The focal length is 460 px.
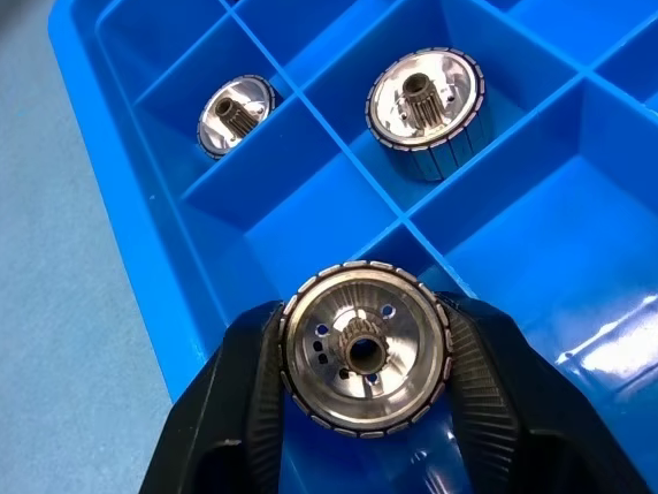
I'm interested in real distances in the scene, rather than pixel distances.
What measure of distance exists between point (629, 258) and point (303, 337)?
0.087 m

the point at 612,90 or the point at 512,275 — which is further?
the point at 512,275

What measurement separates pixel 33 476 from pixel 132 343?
0.070 meters

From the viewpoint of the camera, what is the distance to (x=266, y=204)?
163 millimetres

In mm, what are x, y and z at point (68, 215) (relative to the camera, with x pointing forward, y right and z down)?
(229, -136, -16)

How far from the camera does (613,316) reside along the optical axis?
0.376ft

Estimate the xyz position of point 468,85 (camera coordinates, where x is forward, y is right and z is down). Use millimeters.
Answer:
(130, 40, -46)

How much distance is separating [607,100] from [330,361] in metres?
0.086

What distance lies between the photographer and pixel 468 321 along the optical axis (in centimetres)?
8.5

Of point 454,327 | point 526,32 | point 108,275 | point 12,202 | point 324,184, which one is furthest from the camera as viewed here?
point 12,202

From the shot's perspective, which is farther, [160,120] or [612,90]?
[160,120]

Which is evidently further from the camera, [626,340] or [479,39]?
[479,39]

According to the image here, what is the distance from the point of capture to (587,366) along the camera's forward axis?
4.45 inches

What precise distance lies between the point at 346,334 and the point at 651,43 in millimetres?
99

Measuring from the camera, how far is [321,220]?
0.159 m

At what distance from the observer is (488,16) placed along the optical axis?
12.3cm

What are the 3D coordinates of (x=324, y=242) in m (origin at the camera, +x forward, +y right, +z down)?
(0.156, -0.002, -0.001)

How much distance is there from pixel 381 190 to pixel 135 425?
12.7 cm

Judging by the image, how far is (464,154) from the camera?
0.450ft

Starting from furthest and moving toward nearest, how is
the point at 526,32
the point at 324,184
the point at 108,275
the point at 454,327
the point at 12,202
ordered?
the point at 12,202 → the point at 108,275 → the point at 324,184 → the point at 526,32 → the point at 454,327

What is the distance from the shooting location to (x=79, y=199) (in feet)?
0.756

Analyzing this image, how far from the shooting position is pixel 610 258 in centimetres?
12.0

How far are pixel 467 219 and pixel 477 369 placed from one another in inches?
2.38
